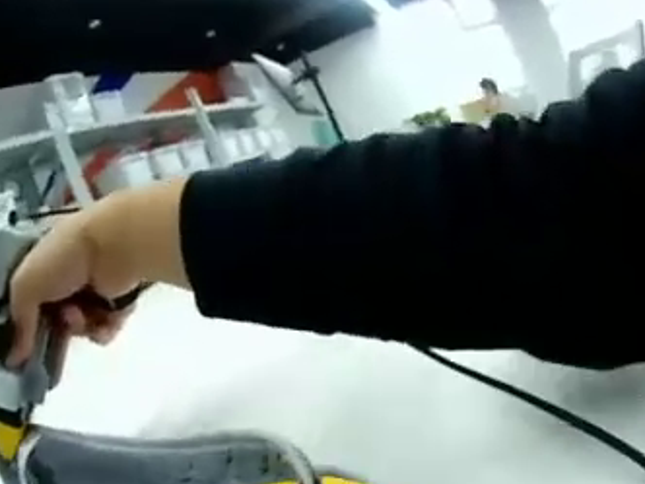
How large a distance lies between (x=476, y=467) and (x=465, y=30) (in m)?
5.651

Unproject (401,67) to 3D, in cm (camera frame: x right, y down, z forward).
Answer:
(106.1, -237.0, 512.6)

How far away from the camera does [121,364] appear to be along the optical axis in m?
0.552

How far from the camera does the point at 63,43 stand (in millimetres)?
2605

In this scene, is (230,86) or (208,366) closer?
(208,366)

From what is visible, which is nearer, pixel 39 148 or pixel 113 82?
pixel 39 148

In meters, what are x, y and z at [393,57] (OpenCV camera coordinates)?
(0.968, -2.522, 5.142)

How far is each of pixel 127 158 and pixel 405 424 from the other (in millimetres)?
2929

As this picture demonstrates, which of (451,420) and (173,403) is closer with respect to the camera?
(451,420)

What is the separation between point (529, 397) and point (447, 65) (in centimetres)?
548.2

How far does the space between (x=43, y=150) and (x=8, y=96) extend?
0.853 metres

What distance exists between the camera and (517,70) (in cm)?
452.2

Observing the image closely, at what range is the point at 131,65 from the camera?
361.3 cm

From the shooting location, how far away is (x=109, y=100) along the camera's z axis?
8.857ft

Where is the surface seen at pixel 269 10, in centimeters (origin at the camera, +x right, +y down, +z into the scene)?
(-55.1, -258.9, 403.1)

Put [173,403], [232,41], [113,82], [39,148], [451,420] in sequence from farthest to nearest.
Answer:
[232,41] > [113,82] > [39,148] > [173,403] > [451,420]

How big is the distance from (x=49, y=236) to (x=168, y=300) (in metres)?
0.692

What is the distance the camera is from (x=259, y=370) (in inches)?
14.57

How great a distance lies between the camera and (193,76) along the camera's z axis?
4479 mm

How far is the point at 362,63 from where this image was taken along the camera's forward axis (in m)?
5.320

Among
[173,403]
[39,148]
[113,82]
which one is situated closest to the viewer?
[173,403]

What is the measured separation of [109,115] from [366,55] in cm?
376.0

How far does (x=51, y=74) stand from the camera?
9.223 ft
